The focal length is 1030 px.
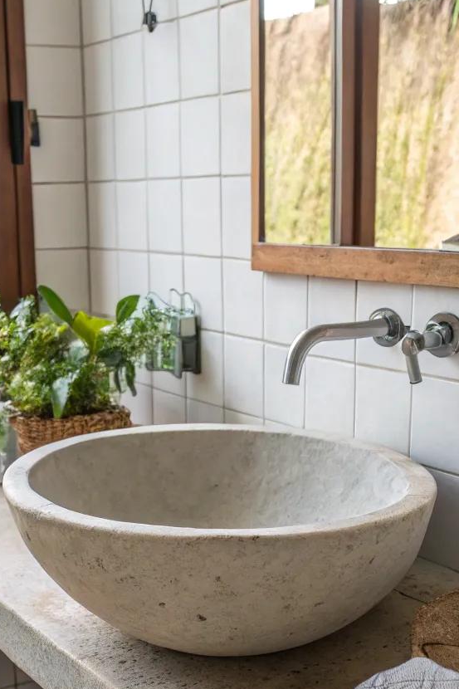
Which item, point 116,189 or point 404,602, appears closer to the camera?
point 404,602

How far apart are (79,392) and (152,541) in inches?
32.2

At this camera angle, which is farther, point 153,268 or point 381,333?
point 153,268

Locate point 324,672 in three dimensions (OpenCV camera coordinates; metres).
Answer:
(0.10, 0.36, 1.09)

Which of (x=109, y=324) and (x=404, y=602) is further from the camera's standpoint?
(x=109, y=324)

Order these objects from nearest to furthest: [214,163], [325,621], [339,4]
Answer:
[325,621], [339,4], [214,163]

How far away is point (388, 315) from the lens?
4.64 feet

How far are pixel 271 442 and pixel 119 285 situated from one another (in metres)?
0.75

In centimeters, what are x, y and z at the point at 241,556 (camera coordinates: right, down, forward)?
(1, 20, 97)

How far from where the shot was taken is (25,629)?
4.11 ft

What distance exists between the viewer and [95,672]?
109cm

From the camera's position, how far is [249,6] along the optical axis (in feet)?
5.57

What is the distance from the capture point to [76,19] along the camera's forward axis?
218 centimetres

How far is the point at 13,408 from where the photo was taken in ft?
5.83

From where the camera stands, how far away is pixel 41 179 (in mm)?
2152

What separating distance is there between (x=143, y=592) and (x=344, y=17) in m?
0.92

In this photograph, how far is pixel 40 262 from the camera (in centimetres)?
217

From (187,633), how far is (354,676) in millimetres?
190

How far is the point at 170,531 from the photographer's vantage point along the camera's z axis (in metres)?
0.99

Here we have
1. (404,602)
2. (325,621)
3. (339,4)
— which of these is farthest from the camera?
(339,4)

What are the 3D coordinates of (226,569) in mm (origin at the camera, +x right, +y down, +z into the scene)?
(-3, 217, 976)

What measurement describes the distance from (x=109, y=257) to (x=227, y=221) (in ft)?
1.45

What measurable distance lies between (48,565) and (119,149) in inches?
46.3
